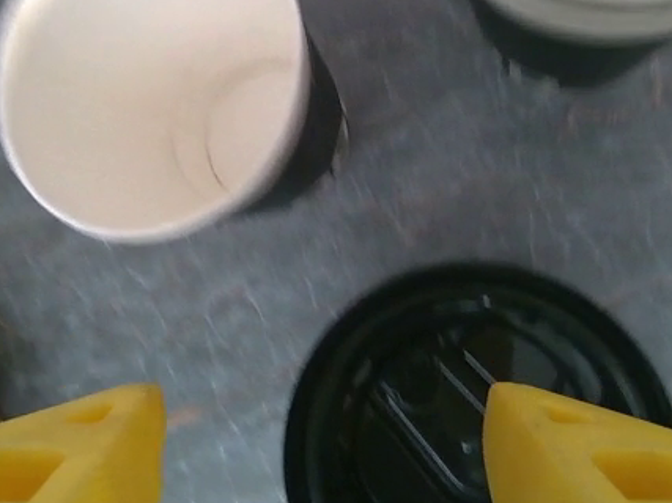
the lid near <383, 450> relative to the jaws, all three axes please Shift 15 millimetres to the right, 64 millimetres down and 47 millimetres forward.
